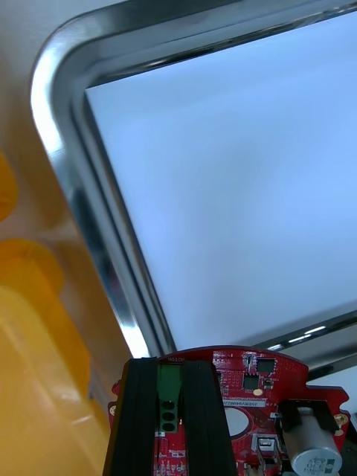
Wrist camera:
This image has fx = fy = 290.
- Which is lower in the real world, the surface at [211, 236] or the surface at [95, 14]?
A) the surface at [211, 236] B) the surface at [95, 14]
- A
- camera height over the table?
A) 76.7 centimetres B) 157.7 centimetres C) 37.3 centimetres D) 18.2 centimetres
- D
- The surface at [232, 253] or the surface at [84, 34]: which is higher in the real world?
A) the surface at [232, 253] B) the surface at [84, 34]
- B
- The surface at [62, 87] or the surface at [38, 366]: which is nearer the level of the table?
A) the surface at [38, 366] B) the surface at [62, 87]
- B
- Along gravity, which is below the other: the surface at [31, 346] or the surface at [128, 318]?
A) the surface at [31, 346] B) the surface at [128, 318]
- B
